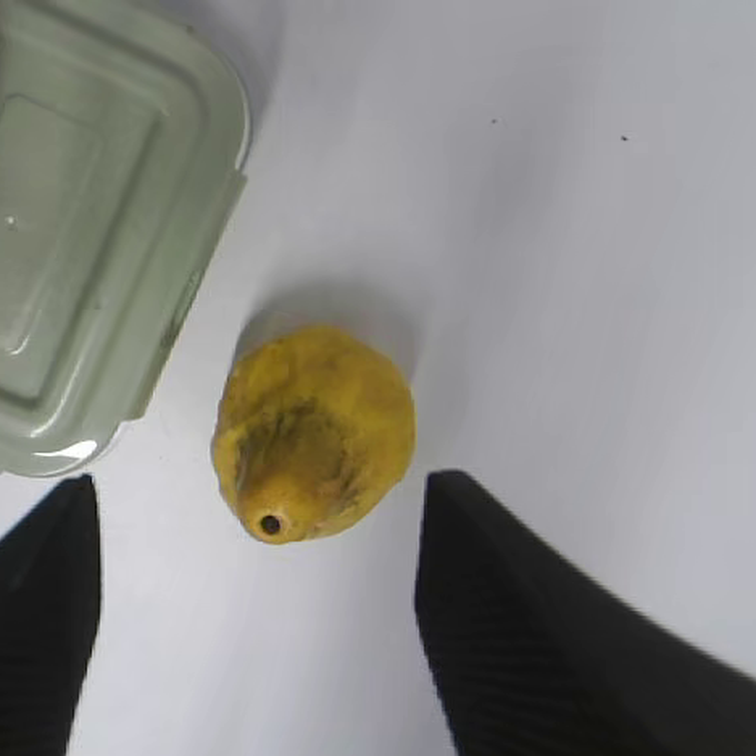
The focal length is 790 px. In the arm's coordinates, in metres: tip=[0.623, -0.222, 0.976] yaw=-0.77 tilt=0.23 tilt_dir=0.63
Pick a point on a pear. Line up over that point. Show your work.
Pear: pixel (315, 432)
Spot straight below the gripper: (230, 333)
Offset right in the image ≈ 0.023 m
Offset up in the image ≈ -0.018 m
Image right, in the arm's axes = (cos(yaw), sin(yaw)) = (cos(-0.77), sin(-0.77)) = (0.718, -0.696)
Image up, in the arm's axes = (-sin(yaw), cos(yaw)) = (0.696, 0.718)
Move = offset right * image right + offset up * image up = 0.023 * (0.718, -0.696) + (-0.018) * (0.696, 0.718) = (0.004, -0.029) m
New position = tip + move = (0.623, -0.222) + (0.004, -0.029) = (0.627, -0.251) m
Length of the move = sqrt(0.004^2 + (-0.029)^2) = 0.029 m
Lined up to begin with (within 0.02 m)? 0.029 >= 0.02, so no
